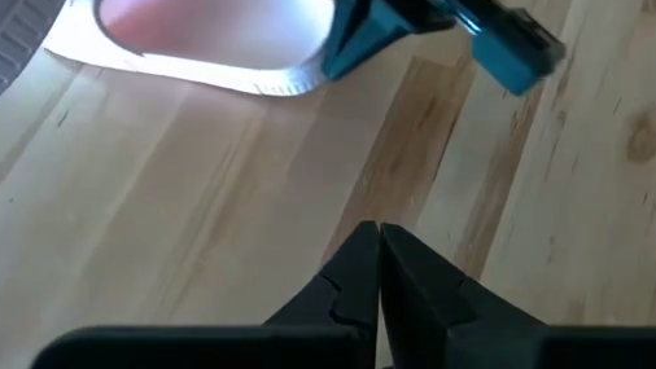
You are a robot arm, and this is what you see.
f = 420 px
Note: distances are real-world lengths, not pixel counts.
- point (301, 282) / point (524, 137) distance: 163 millimeters
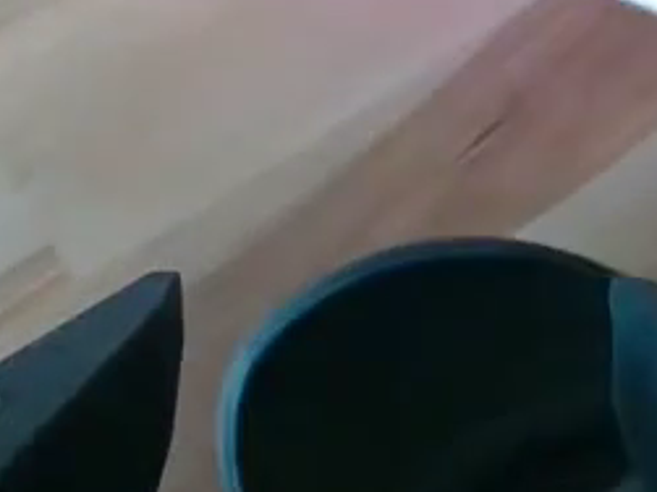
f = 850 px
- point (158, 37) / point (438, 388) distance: 104 millimeters
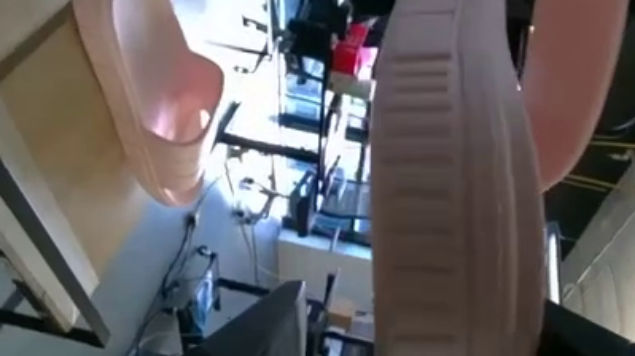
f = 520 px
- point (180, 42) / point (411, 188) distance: 424 millimeters
